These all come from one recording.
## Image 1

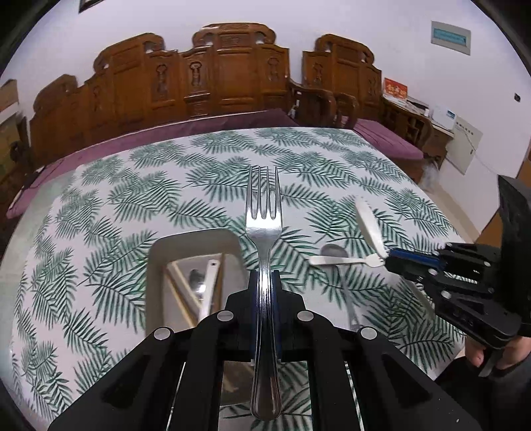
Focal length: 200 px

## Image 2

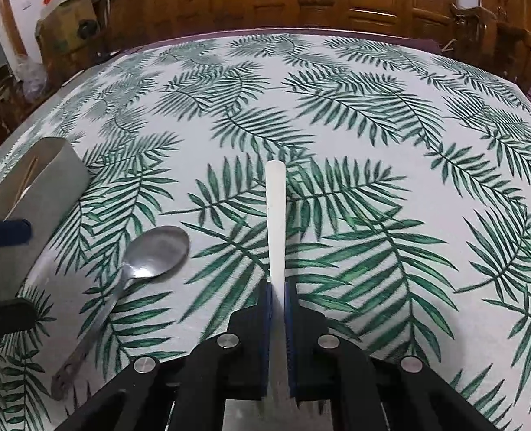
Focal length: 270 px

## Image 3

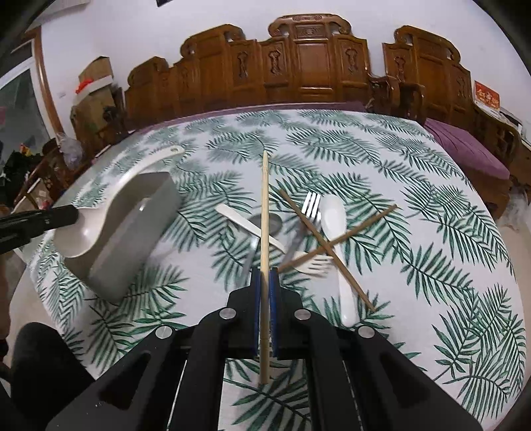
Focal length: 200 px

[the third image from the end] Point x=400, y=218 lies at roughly 38 centimeters from the camera.
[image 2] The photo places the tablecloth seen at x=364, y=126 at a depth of 23 centimeters.
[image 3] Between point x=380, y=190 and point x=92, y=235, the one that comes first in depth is point x=92, y=235.
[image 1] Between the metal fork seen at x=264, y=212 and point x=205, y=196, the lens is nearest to the metal fork seen at x=264, y=212.
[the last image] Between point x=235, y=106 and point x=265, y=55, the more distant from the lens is point x=235, y=106.
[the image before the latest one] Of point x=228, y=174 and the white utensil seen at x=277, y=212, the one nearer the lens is the white utensil seen at x=277, y=212.
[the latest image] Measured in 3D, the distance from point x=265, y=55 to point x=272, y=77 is 17 centimeters.
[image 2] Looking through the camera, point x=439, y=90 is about 28 centimeters away.
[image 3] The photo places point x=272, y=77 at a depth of 107 centimeters.
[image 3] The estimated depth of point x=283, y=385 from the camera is 13 centimeters.
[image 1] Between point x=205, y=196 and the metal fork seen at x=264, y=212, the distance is 28 centimeters.
